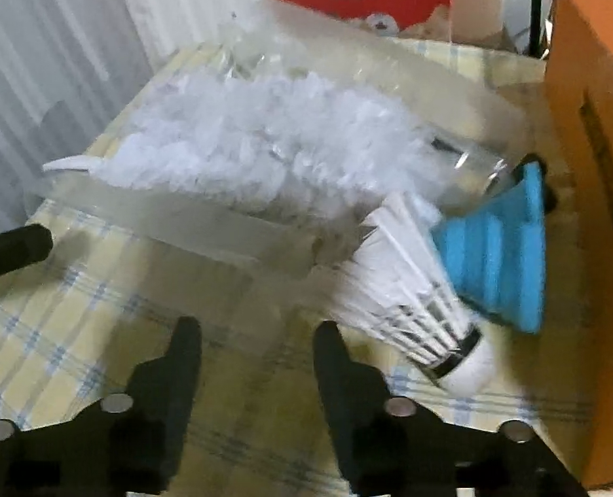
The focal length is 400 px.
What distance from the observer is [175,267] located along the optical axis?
212 millimetres

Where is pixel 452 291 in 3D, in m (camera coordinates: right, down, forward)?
(0.054, 0.016, 0.141)

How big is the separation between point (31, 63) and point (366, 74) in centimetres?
40.6

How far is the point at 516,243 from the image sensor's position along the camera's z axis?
0.137 meters

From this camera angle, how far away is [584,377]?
14.2 centimetres

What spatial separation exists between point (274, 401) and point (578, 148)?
20.8 centimetres

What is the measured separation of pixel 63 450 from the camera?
6.0cm

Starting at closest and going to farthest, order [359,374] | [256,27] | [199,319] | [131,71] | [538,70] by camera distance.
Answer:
[359,374] → [199,319] → [256,27] → [538,70] → [131,71]

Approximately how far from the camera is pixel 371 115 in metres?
0.176

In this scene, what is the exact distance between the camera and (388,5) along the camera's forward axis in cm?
52.7

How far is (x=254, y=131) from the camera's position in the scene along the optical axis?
18.7cm

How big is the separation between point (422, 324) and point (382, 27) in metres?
0.573

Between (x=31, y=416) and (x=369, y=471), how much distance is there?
0.189m

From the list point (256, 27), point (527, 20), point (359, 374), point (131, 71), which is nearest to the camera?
point (359, 374)

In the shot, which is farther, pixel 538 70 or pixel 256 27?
pixel 538 70

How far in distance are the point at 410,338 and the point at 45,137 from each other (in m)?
0.497

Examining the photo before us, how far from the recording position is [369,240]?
141 mm

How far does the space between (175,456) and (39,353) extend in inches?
6.80

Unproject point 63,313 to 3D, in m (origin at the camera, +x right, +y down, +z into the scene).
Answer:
(-0.141, 0.041, 0.204)

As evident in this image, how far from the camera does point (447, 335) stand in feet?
0.449

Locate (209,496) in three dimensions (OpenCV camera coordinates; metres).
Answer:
(-0.036, 0.102, 0.138)

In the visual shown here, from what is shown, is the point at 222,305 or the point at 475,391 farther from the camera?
the point at 222,305

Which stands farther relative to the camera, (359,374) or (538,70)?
(538,70)
